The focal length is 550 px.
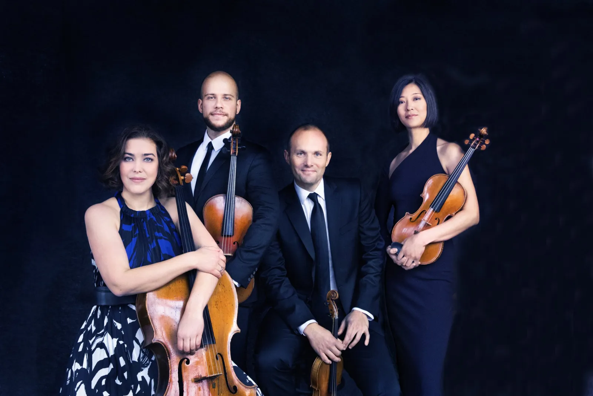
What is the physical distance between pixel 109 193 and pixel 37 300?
0.79m

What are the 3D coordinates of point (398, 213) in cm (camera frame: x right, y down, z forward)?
(53, 8, 284)

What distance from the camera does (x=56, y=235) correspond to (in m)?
3.43

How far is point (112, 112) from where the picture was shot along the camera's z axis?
11.8 ft

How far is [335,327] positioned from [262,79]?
6.32ft

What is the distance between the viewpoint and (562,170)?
3.44 m

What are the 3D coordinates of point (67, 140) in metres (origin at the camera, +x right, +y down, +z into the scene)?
(-1.45, -0.37, 3.48)

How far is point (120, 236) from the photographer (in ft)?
6.93

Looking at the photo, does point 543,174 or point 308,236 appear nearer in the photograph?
point 308,236

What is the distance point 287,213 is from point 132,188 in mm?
856

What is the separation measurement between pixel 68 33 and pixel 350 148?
198 cm

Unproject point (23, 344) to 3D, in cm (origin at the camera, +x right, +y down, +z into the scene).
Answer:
(-167, 90, 337)

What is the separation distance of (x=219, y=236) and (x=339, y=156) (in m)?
1.45

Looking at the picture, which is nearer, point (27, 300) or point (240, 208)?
point (240, 208)

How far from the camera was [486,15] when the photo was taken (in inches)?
143

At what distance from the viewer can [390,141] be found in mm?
3762

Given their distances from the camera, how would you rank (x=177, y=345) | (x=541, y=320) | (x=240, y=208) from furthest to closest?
(x=541, y=320) > (x=240, y=208) > (x=177, y=345)

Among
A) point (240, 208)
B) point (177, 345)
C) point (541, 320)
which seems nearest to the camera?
point (177, 345)

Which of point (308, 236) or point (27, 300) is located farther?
point (27, 300)

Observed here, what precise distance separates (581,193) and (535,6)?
1.25 metres

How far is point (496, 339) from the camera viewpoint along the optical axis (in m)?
3.39

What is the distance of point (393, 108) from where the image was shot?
117 inches

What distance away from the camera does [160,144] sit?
232cm
